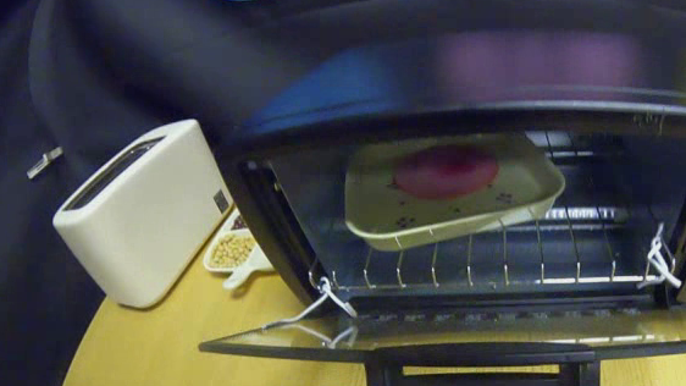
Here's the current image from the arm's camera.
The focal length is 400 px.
Depth of point (275, 382) from the viewer? Roughly is fine.
Answer:
28 centimeters
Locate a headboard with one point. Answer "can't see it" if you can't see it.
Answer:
can't see it
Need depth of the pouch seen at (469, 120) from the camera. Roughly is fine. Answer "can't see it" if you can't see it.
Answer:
can't see it
At which pixel can you see a pale tray, and how far away, in cm? Answer "can't see it" if you can't see it.
Answer:
(452, 187), 29 centimeters
